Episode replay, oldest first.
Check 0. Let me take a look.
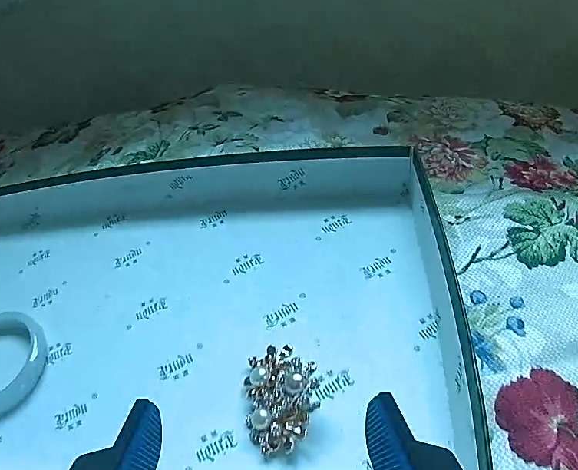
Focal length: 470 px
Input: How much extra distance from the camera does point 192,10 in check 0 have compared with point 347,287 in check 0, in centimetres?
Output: 20.2 centimetres
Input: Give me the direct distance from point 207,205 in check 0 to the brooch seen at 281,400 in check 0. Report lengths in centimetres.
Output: 15.7 centimetres
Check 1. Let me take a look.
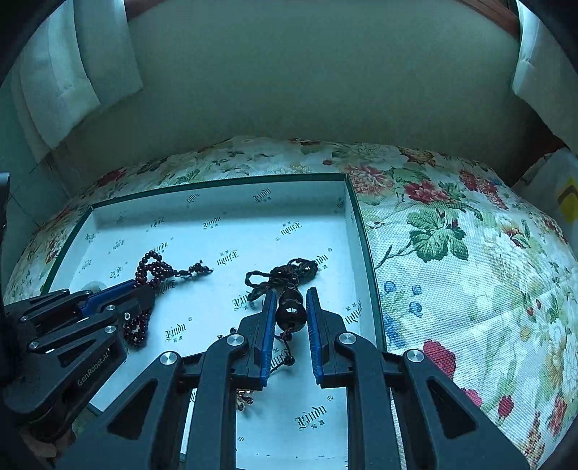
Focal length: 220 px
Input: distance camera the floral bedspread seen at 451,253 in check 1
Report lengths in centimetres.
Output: 16.1 centimetres
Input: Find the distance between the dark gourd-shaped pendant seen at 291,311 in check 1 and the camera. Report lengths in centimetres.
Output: 11.2 centimetres
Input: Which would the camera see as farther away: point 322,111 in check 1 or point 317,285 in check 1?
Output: Point 322,111 in check 1
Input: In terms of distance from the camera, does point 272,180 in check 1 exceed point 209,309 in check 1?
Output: Yes
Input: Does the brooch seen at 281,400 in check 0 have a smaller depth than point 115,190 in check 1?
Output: Yes
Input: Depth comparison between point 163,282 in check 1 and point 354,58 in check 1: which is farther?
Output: Point 354,58 in check 1
